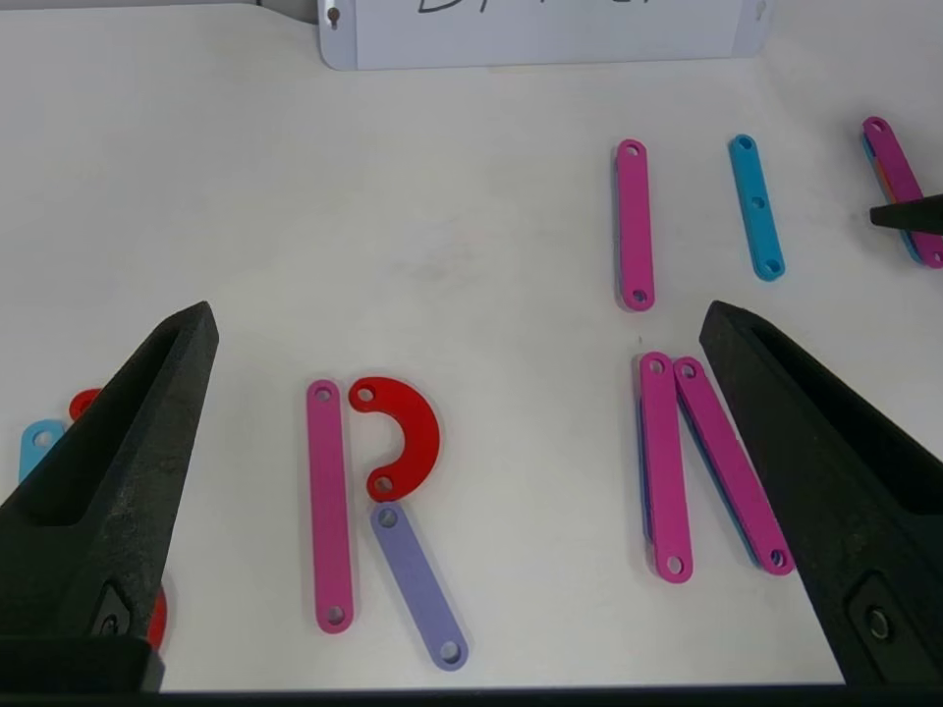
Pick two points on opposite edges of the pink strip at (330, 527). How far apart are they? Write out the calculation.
Physical size ≈ 12.9 cm
Opposite edges: (323, 380), (335, 633)
Apparent size = sqrt((335 - 323)^2 + (633 - 380)^2) = 253 px
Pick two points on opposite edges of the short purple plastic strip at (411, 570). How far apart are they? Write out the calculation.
Physical size ≈ 8.8 cm
Opposite edges: (381, 504), (457, 669)
Apparent size = sqrt((457 - 381)^2 + (669 - 504)^2) = 182 px
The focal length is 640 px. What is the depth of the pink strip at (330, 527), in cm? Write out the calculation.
Depth = focal length * physical size / apparent size = 640 * 12.9 / 253 = 32.6 cm
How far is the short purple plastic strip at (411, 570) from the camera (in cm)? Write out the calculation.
Depth = focal length * physical size / apparent size = 640 * 8.8 / 182 = 30.9 cm
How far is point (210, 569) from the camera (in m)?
0.31
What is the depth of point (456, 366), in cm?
37.2
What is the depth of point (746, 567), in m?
0.35
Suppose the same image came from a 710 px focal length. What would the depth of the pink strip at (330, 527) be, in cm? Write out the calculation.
Depth = focal length * physical size / apparent size = 710 * 12.9 / 253 = 36.2 cm
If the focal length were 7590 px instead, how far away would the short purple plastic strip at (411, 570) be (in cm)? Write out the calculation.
Depth = focal length * physical size / apparent size = 7590 * 8.8 / 182 = 367.0 cm
